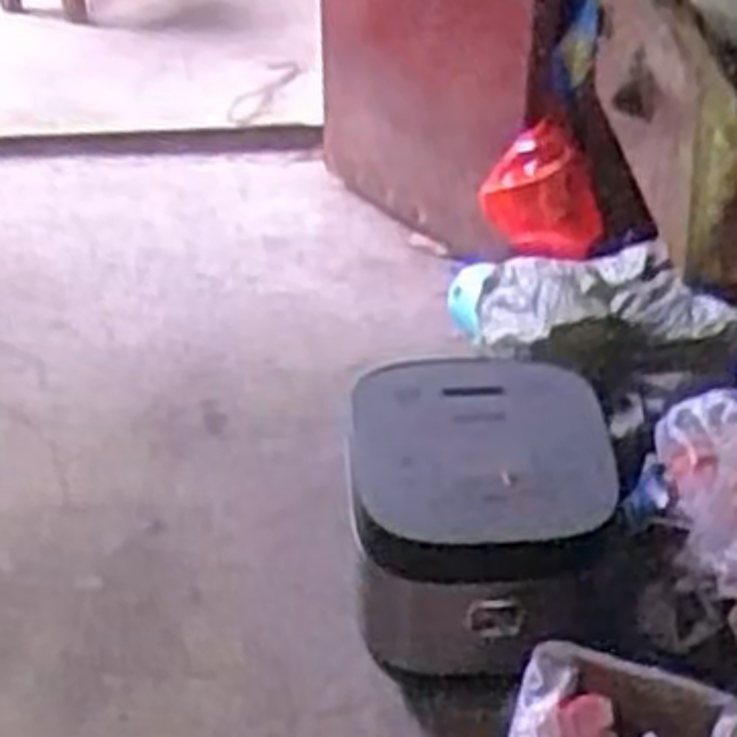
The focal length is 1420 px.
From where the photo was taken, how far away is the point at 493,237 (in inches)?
74.57

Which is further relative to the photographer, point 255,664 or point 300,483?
point 300,483

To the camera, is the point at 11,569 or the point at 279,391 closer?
the point at 11,569

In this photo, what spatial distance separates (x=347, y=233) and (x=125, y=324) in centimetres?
36.7

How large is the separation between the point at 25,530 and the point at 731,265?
0.933 meters

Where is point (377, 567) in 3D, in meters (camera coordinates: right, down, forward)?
(0.008, 0.184, 1.310)

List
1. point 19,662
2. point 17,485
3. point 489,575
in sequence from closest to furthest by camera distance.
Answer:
point 489,575, point 19,662, point 17,485

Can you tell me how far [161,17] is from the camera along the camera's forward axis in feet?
9.188

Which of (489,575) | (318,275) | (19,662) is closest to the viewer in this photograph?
(489,575)

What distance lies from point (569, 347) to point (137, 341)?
62.7cm

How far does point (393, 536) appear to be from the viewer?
129.2 cm

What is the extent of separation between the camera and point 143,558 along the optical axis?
1515 millimetres

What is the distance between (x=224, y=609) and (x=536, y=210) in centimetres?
67.2

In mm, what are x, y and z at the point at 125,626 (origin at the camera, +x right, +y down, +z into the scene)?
(-247, 262, 1445)

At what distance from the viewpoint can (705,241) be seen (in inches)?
33.42

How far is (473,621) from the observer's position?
4.274 feet

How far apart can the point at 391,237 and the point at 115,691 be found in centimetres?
88.8

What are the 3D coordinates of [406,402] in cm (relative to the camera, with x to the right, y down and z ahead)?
(3.9, 3.5, 144.3)

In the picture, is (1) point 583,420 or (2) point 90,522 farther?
(2) point 90,522

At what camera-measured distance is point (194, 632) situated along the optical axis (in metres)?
1.429

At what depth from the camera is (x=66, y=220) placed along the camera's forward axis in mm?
2036

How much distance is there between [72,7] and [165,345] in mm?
1070

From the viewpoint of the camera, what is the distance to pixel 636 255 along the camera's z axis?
1618mm
